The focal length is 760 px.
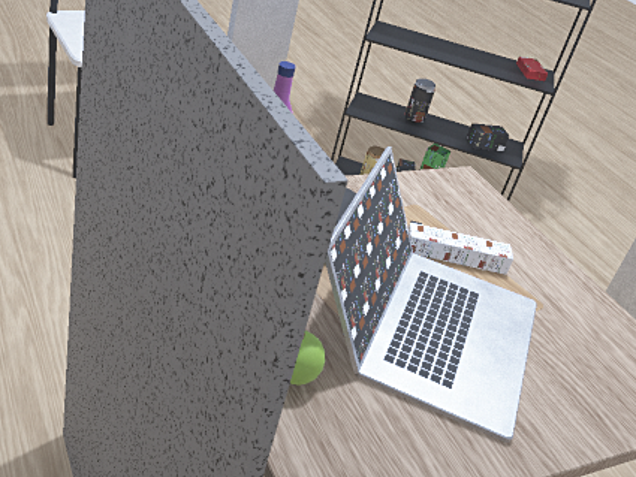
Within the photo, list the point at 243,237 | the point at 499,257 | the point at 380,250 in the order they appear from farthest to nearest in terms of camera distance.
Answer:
the point at 499,257
the point at 380,250
the point at 243,237

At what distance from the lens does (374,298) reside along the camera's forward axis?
4.145ft

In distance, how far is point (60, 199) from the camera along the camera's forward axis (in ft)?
8.30

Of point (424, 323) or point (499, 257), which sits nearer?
point (424, 323)

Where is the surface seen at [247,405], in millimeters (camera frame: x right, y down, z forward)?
(-68, 161, 741)

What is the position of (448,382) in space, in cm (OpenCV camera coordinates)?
(20.0, 22.1, 121.3)

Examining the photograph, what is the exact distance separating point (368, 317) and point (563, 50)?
185.2cm

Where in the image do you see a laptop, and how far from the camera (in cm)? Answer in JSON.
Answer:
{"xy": [425, 316], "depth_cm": 133.0}

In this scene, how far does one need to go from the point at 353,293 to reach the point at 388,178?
26.8 centimetres

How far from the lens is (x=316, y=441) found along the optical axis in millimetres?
1077

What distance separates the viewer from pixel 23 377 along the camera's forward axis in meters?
1.91

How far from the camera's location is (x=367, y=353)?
4.010 feet

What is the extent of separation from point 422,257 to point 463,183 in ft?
1.18

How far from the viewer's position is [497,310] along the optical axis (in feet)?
4.56

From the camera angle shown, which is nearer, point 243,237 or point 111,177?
point 243,237

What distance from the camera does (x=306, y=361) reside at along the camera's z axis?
110.7 centimetres

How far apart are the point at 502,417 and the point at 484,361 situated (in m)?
0.12

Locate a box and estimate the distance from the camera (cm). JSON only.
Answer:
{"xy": [460, 248], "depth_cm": 147.6}

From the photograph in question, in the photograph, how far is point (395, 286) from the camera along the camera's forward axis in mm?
1368
